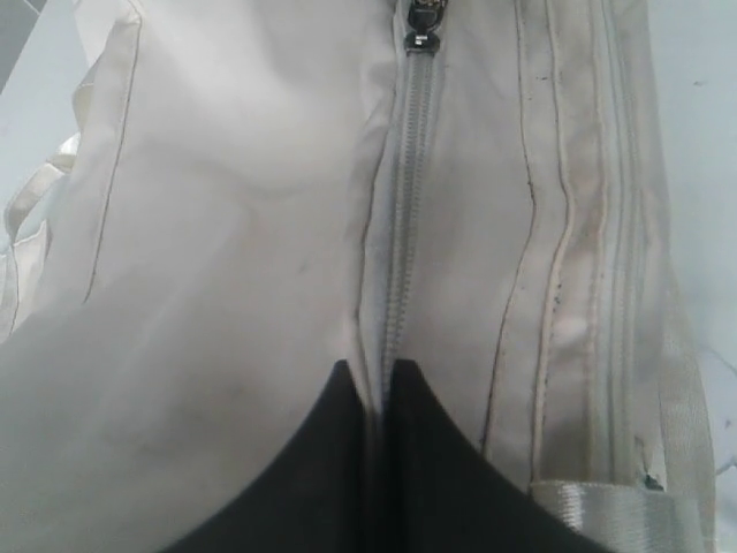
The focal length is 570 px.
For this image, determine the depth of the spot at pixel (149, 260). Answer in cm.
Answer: roughly 24.3 centimeters
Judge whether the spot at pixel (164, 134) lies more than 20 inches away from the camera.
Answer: no
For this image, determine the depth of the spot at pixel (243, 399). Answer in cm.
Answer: roughly 20.0 centimeters
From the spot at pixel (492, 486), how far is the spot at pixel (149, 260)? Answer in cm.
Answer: roughly 20.4 centimeters
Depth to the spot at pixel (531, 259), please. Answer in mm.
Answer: roughly 172 millimeters
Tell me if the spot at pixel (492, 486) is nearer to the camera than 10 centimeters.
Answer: yes
